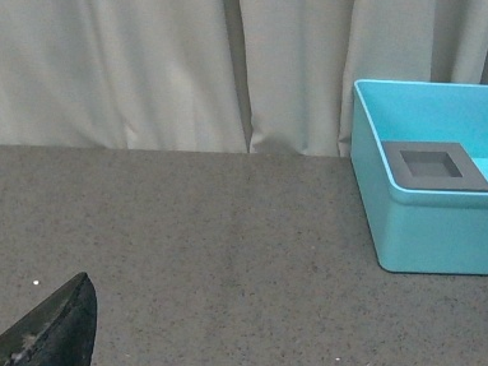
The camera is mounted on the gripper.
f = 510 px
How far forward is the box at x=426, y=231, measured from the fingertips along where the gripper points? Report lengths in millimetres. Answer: roughly 295 millimeters
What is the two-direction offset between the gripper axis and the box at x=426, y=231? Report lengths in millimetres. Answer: right: 143 millimeters, down: 190 millimeters
